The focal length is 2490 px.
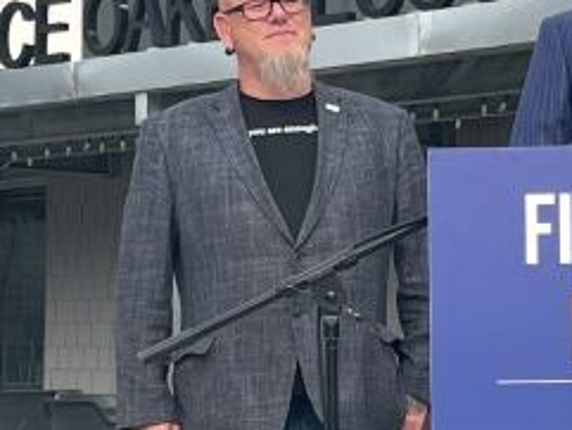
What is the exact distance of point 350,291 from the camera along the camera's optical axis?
5.27 m

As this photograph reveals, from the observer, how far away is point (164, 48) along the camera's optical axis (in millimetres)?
17158

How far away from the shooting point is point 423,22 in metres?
14.7

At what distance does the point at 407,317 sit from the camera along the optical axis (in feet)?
17.8

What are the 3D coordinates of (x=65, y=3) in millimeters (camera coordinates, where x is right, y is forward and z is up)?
(-1750, 20107, 1680)

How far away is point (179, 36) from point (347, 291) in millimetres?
13044

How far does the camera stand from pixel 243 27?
209 inches

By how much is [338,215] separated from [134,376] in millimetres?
551

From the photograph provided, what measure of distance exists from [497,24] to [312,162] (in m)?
8.99

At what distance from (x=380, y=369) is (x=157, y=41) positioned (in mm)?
12981

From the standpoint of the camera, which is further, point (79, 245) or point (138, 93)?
point (79, 245)

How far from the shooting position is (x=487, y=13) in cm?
1429

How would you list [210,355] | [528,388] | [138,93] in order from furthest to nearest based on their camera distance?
1. [138,93]
2. [210,355]
3. [528,388]

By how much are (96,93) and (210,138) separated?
485 inches

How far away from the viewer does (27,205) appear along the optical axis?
75.6 feet

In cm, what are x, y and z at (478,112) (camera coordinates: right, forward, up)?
(126, 1635, 67)

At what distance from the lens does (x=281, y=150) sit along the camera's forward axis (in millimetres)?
5359

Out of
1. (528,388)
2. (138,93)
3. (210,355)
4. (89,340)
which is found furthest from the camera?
(89,340)

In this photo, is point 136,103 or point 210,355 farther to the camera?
point 136,103

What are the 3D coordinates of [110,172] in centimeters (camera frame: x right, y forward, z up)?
(-150, 2156, 36)

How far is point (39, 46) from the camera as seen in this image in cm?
1994

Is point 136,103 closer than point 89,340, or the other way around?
point 136,103

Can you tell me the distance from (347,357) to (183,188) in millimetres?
506
